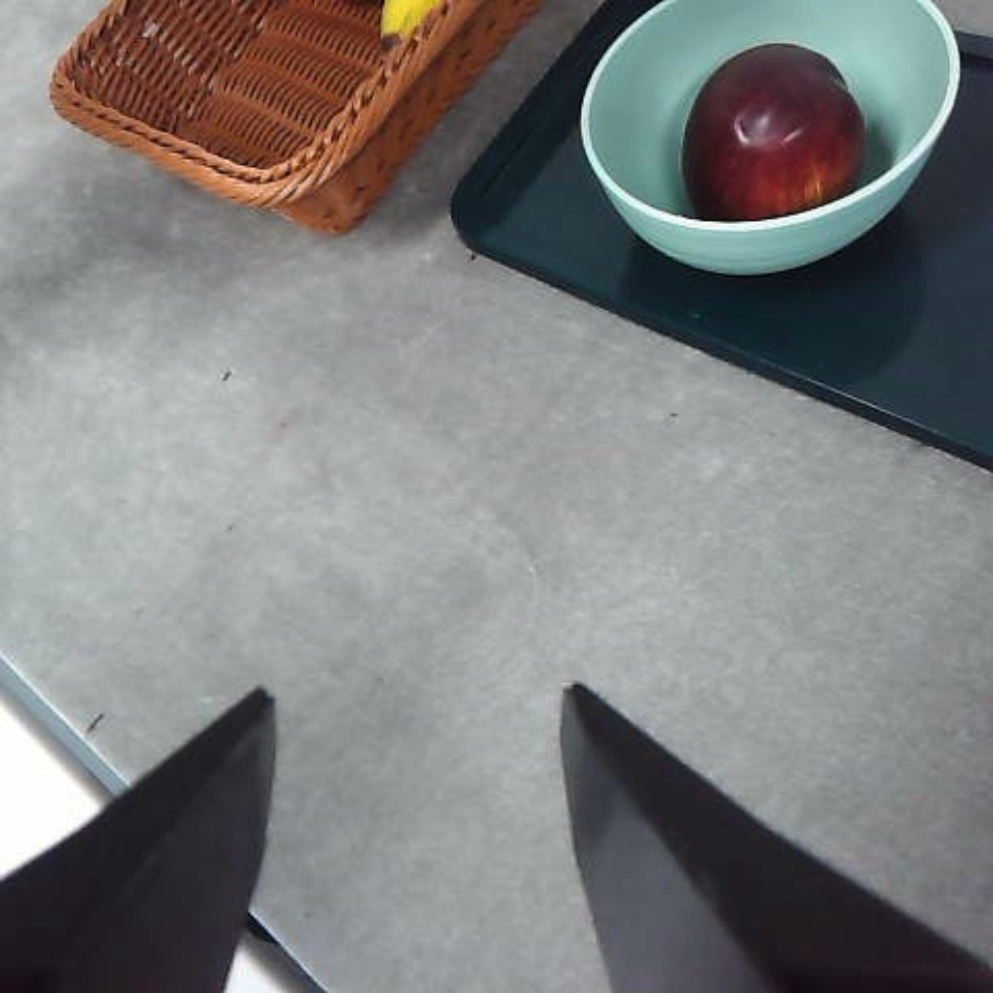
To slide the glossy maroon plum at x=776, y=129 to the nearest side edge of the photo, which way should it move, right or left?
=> right
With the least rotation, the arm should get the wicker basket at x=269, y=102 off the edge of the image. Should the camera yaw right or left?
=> right
